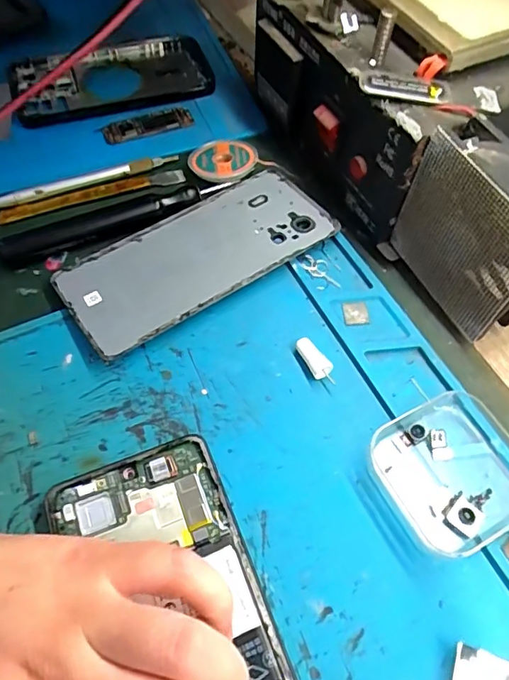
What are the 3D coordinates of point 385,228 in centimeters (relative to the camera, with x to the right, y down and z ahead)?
(7.6, -6.4, 29.6)

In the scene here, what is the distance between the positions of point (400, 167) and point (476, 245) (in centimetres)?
5.3

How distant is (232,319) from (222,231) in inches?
2.41

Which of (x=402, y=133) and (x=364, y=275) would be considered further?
(x=364, y=275)

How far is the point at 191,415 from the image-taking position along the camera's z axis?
255 mm

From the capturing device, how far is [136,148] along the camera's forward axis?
344 mm

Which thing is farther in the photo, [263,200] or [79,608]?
[263,200]

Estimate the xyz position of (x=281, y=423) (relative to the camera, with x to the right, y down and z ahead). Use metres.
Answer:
(0.013, 0.042, 0.255)

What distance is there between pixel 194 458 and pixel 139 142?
225 mm

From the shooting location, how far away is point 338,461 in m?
0.245

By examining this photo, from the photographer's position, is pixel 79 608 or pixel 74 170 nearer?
pixel 79 608

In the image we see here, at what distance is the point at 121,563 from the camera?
18.1 cm

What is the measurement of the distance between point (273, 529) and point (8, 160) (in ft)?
0.931

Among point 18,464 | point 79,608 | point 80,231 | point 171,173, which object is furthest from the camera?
point 171,173

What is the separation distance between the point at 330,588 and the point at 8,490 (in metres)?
0.150

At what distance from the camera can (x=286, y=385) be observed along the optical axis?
0.264m

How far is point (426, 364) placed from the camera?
27.2 cm

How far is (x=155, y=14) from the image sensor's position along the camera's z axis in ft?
1.284

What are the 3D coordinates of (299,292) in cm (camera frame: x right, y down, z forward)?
(2.6, -2.7, 29.0)

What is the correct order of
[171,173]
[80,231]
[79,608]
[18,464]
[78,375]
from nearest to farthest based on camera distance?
[79,608] < [18,464] < [78,375] < [80,231] < [171,173]

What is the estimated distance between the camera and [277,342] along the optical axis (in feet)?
0.902

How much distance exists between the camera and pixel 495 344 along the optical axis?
0.286 metres

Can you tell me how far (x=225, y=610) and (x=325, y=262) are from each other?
0.638 ft
